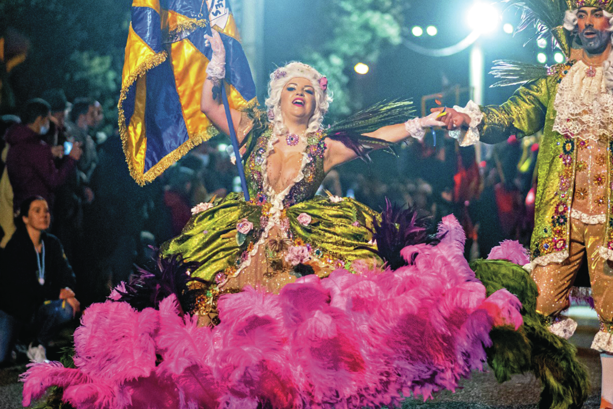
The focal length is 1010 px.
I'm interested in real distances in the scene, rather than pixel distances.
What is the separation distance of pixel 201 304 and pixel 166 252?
0.38 meters

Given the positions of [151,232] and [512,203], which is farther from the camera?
[512,203]

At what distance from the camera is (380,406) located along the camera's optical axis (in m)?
4.64

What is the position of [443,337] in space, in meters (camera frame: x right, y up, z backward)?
(0.62, -0.60, -4.60)

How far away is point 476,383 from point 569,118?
7.48ft

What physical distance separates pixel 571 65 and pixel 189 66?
2.24 meters

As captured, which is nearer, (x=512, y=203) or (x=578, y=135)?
(x=578, y=135)

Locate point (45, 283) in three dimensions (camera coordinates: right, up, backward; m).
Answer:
(-2.02, -0.61, -8.01)

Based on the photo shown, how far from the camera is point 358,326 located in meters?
4.60

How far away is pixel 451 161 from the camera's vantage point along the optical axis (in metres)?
12.9

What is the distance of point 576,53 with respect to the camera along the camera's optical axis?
5607 millimetres

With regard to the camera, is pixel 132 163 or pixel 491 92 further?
pixel 491 92

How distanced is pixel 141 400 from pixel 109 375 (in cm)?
19

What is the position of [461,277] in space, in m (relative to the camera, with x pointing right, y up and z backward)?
(0.73, -0.34, -4.72)

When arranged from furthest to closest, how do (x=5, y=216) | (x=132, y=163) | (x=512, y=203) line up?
(x=512, y=203), (x=5, y=216), (x=132, y=163)

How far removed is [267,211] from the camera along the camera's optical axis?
17.9 feet

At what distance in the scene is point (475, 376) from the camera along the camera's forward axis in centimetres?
728

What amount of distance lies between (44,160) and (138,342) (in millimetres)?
4350

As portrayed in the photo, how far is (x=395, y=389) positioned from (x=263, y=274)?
1.05 meters

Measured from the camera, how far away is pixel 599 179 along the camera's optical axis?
5296mm

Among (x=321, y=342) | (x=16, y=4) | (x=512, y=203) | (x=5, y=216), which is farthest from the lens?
(x=16, y=4)

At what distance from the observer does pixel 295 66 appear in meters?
5.88

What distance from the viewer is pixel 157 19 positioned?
19.6 ft
